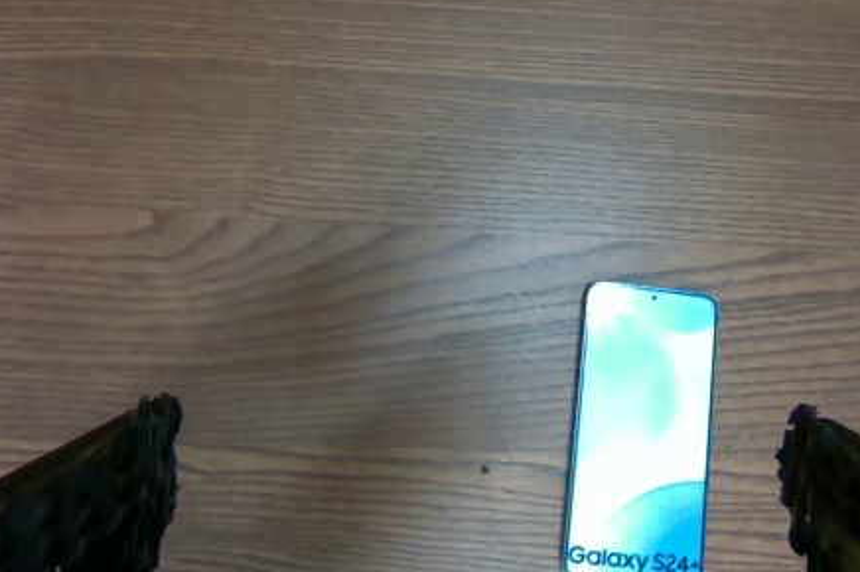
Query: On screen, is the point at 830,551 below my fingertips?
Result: yes
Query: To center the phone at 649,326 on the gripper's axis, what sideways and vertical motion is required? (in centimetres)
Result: 9.0 to the right / 13.7 down
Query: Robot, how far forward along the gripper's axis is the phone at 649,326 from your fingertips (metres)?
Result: 0.221
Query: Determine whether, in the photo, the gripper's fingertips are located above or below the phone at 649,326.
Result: below
